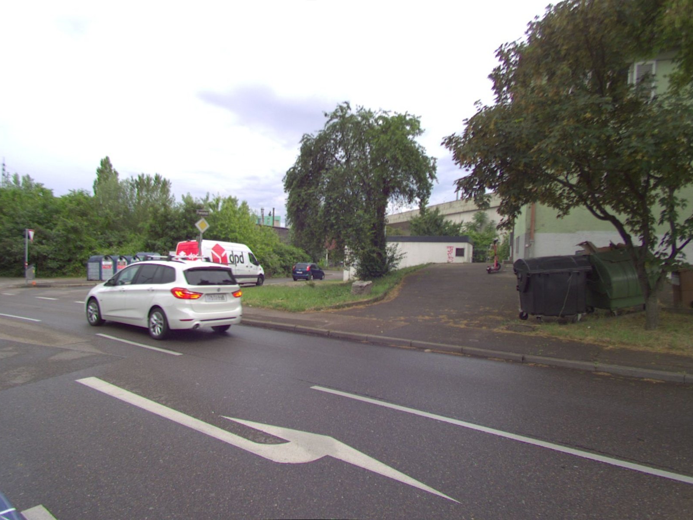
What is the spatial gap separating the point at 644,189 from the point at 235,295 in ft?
27.3

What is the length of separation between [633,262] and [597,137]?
3.78 meters

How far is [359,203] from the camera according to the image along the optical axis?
16.0 meters

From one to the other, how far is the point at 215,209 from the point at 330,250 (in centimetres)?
2463

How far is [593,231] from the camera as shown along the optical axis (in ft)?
49.5

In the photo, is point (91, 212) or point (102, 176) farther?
point (102, 176)

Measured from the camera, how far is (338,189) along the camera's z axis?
52.0 ft

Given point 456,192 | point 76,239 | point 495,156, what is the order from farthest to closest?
point 76,239 → point 456,192 → point 495,156

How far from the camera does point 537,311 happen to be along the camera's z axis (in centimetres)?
967

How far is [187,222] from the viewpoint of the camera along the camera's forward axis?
36.4 m

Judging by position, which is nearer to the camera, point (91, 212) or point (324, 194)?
point (324, 194)

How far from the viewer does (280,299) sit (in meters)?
14.7

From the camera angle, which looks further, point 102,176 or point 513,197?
point 102,176

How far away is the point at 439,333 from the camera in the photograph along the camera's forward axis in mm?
9195

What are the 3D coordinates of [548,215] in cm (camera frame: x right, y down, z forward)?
(695, -149, 1550)

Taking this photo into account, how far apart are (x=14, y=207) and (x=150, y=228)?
1452cm

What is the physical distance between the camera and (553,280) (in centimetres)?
954

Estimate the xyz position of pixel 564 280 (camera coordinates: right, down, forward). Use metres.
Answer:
(4.58, 0.42, 9.51)

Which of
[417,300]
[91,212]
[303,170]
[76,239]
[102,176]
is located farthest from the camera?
[102,176]

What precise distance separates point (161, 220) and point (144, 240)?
4.78 metres

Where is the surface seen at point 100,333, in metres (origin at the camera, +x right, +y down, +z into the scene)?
(-5.48, 1.59, 9.23)

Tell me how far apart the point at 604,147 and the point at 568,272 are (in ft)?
8.34

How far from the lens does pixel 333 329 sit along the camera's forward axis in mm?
9826
